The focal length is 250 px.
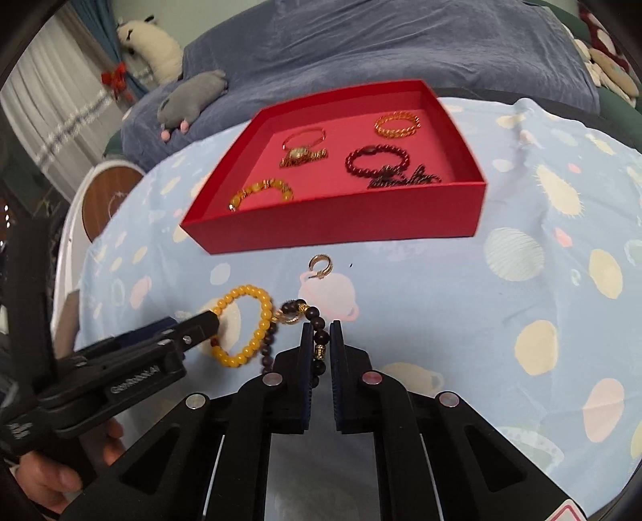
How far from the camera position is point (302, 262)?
192mm

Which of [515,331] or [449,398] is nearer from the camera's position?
[449,398]

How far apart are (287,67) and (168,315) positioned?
1.24 meters

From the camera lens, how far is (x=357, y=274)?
0.17 metres

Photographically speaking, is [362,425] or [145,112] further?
[145,112]

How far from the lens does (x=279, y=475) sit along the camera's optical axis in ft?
0.36

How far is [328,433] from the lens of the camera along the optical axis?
0.394ft

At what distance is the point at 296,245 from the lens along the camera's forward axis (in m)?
0.20

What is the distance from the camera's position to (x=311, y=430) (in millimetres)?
123

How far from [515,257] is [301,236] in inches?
6.34

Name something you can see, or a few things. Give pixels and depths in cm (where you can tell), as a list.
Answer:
- red box (340, 216): 16.4 cm
- yellow bracelet (263, 320)
- small gold earring (321, 264): 18.6 cm
- dark bead bracelet (319, 340)

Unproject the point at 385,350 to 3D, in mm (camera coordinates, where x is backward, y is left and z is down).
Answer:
(-137, -37, 48)

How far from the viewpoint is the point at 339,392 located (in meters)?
0.07

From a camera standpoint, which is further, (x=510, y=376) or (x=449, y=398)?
(x=510, y=376)

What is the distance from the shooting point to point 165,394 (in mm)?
161

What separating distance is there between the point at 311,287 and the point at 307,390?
0.11m

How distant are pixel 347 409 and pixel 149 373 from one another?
9.0 cm

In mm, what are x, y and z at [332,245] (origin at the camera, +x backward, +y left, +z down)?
(-192, -7, -18)
